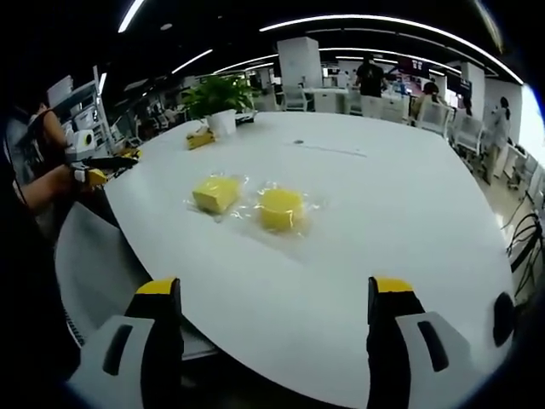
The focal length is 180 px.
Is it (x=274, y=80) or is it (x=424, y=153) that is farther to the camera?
(x=274, y=80)

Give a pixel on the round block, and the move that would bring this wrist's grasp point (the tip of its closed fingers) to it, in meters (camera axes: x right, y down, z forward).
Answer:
[281,208], offset (0.001, -0.044, 0.159)

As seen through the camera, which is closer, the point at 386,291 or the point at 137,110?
the point at 386,291

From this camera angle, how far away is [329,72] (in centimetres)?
453.2

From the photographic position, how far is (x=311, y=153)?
53.2cm

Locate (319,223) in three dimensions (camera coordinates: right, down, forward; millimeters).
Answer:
(79, 39, 302)

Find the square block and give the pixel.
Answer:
(215,192)

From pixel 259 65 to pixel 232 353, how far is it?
616.8 centimetres

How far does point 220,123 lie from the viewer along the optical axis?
79.0 centimetres

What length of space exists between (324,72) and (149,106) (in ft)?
18.36

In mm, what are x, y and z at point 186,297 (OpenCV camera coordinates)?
(-127, 142, 215)

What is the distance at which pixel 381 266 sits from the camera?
8.38 inches

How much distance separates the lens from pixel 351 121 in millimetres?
819

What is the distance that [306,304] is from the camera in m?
0.20

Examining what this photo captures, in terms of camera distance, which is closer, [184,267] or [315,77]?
[184,267]

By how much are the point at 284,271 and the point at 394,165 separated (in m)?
0.43

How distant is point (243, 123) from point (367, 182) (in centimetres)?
86.1

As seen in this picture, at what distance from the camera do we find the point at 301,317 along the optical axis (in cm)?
18.2

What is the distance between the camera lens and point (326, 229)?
0.946ft
